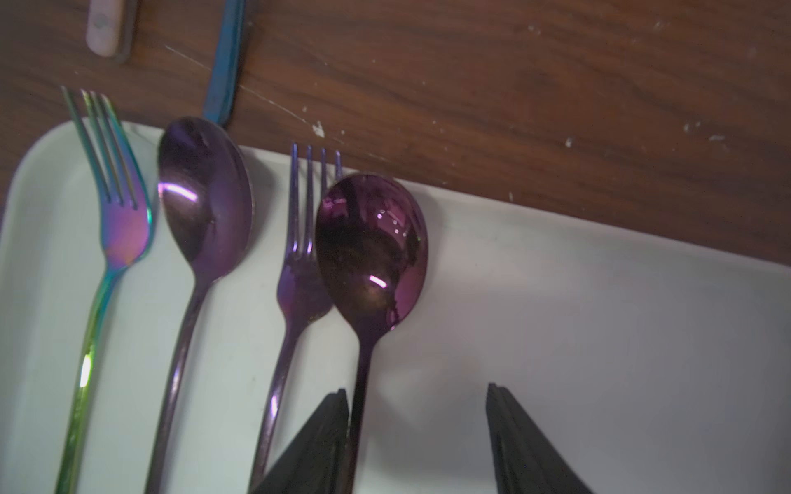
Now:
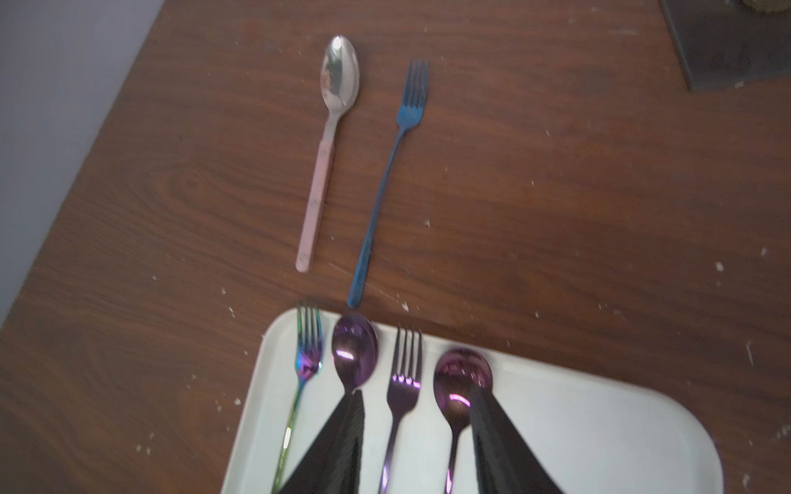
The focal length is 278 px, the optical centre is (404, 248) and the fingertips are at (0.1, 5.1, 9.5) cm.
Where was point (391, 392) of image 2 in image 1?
[285, 282]
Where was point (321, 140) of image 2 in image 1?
out of view
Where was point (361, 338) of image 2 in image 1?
[206, 160]
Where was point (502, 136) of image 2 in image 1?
out of view
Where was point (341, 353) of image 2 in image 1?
[170, 187]
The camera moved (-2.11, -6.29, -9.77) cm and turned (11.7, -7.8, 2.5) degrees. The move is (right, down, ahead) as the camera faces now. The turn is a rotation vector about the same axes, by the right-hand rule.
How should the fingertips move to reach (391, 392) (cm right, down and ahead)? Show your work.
Match in image 1: (285, 282)
Lens distortion: small
Corrected for the turn = (285, 282) rotated by (-11.7, 7.8, -2.5) degrees = (326, 343)
Shift in x = 326 - 391 = -65 px
Pixels from centre = 326 - 404 = -78 px
Depth = (focal length · move right - pixels from centre · move ahead) / shift = (278 · (-2.11) - (-78) · (-9.77)) / (-65) = (-586.58 - 762.06) / (-65) = -1348.64 / (-65) = 20.7 cm
Right of the camera ≈ -1.0 cm
Down from the camera ≈ 10.1 cm
Offset = (right, down, depth) - fingertips = (-1.0, 10.1, 20.7) - (0.1, 5.1, 9.5) = (-1.1, 5.0, 11.2) cm
Between the fingers? no
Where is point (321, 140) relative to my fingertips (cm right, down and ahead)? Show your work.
Match in image 1: out of view, so can't triangulate
Depth ≈ 26.2 cm
Right of the camera ≈ -7.9 cm
Down from the camera ≈ -9.6 cm
Offset = (right, down, depth) - fingertips = (-7.9, -9.6, 26.2) - (0.1, 5.1, 9.5) = (-8.0, -14.7, 16.7) cm
Between the fingers? no
